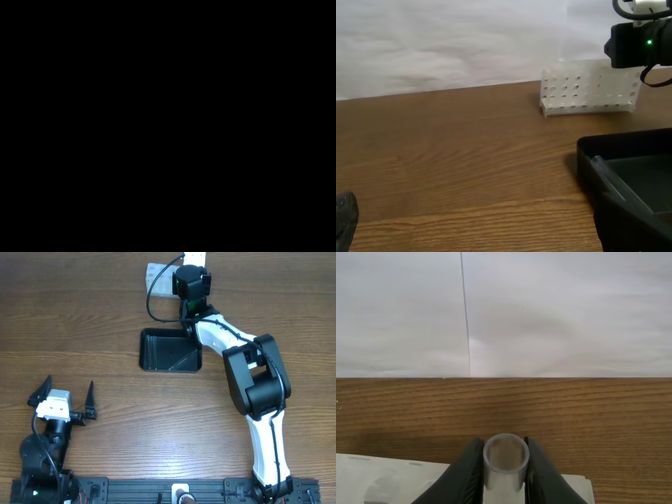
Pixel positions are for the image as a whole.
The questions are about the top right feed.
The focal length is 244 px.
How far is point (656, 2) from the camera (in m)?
0.325
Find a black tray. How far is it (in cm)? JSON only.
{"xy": [614, 151], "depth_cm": 35.4}
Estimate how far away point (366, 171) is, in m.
0.381
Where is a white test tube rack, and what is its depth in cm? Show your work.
Location: (589, 90)
Opposite edges: (540, 90), (642, 83)
Apparent size = √((642 - 540)² + (90 - 83)²) = 102 px
Actual size ≈ 19.0 cm
Distance from the camera = focal length × actual size / apparent size = 244 × 19.0 / 102 = 45.5 cm
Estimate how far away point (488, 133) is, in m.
0.449
